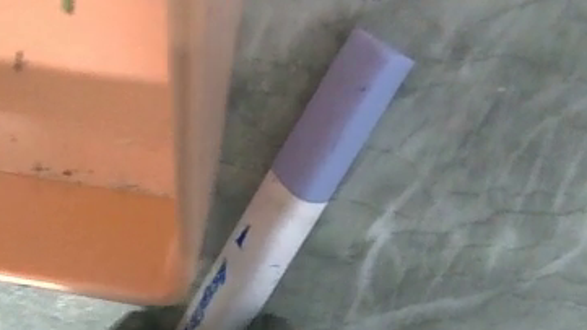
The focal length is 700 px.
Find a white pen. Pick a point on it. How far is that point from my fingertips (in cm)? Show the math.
Where the fingertips would meet: at (208, 327), depth ≈ 14.9 cm
White pen: at (366, 77), depth ≈ 12.4 cm
Forward = object depth - fingertip depth = 12.4 - 14.9 = -2.5 cm
Right of the fingertips ≈ 2.9 cm
Down from the fingertips ≈ -4.7 cm
Straight-line distance = √(forward² + right² + down²) = √((-2.5)² + 2.9² + (-4.7)²) = 6.1 cm
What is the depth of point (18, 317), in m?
0.155
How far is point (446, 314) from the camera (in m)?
0.149
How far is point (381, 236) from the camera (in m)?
0.142
